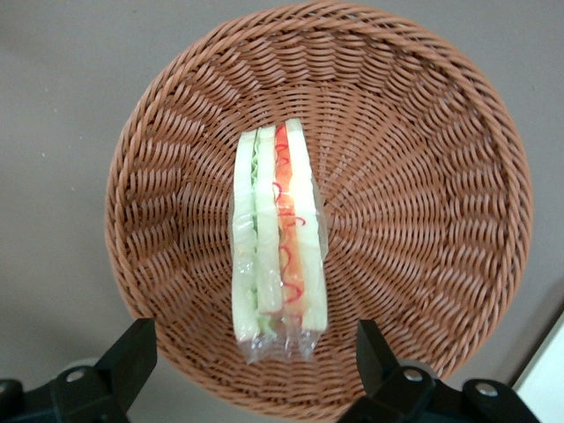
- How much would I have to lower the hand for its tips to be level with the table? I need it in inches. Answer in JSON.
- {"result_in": 5.2}
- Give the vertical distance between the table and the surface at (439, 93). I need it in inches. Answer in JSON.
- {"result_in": 1.7}
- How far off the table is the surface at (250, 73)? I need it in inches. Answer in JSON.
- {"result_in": 1.2}
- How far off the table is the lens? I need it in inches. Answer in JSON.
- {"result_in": 11.2}
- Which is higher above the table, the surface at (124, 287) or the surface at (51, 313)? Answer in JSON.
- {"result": "surface at (124, 287)"}
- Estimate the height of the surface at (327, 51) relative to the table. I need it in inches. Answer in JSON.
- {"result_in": 1.5}
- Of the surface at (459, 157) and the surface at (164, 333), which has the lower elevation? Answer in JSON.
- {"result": "surface at (459, 157)"}
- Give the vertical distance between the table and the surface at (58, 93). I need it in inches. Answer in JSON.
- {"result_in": 0.0}
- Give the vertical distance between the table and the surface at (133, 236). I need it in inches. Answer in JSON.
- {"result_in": 1.8}
